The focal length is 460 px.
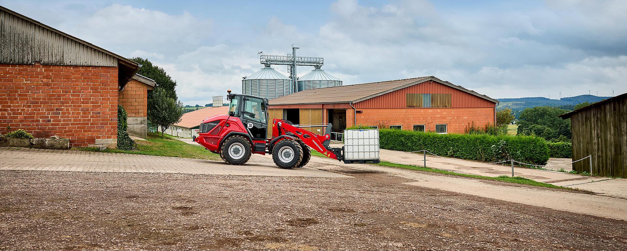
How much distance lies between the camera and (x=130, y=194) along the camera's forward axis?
374 inches

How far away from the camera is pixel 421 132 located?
88.0ft

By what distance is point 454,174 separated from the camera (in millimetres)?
17016

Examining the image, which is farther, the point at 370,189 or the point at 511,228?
the point at 370,189

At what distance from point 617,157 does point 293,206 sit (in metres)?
13.2

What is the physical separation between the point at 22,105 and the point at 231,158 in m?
8.15

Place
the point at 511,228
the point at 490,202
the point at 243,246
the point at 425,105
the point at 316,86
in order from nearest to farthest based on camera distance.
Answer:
the point at 243,246 → the point at 511,228 → the point at 490,202 → the point at 425,105 → the point at 316,86

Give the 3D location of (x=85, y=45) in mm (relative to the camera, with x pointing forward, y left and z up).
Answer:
(17672, 8663, 3037)

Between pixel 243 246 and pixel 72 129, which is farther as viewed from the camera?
pixel 72 129

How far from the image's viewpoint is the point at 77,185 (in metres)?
10.3

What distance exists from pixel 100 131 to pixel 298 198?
11.4 metres

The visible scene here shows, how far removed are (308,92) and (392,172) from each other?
111ft

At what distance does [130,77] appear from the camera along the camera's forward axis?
22.0m

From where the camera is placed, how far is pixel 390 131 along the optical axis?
29.4m

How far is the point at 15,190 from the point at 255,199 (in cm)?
481

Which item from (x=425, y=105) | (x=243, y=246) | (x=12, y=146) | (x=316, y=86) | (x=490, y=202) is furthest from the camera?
(x=316, y=86)

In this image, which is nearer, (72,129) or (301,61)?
(72,129)

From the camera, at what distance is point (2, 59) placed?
55.7ft

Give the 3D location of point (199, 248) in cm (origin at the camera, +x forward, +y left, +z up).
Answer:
(618, 152, -163)

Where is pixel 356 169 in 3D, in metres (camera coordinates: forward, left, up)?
(17.59, -1.63, -1.68)

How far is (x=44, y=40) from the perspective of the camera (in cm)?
1730

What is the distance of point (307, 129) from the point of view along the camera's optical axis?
3597 cm

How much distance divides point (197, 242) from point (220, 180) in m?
5.74
